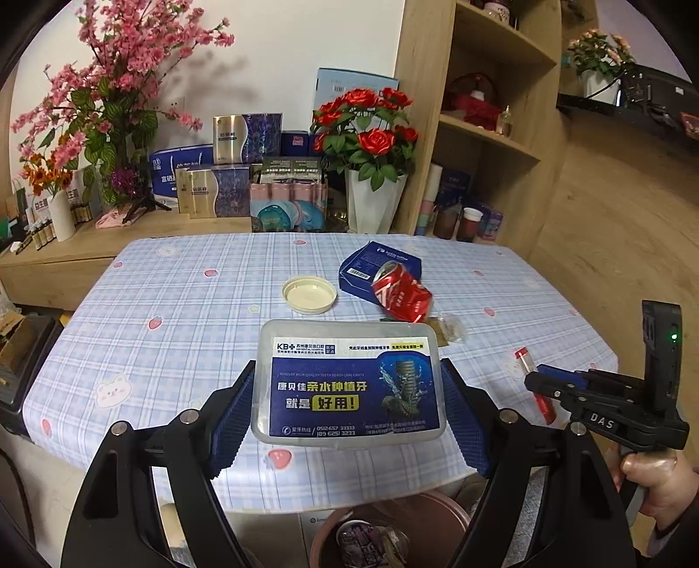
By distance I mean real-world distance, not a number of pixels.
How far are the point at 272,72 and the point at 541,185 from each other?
3.285 ft

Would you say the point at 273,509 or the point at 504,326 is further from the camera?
the point at 504,326

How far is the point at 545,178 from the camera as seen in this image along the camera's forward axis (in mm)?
669

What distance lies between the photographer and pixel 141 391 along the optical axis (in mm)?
255

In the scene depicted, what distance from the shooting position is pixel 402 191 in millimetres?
752

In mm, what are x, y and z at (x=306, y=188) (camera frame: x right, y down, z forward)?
(-102, -251, 626)

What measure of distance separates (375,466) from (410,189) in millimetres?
681

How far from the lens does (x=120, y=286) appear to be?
404 millimetres

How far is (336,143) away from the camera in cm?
55.9

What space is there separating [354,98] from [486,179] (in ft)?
2.263

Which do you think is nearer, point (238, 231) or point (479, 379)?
point (479, 379)

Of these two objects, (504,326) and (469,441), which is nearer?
(469,441)

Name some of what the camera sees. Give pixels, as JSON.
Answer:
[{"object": "clear rectangular plastic box", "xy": [350, 382]}]

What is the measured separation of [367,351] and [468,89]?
106.1 cm

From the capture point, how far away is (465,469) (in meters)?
0.248

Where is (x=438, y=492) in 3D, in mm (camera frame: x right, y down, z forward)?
(148, 331, 330)

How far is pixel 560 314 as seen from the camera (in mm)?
526

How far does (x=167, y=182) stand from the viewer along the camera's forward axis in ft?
2.470
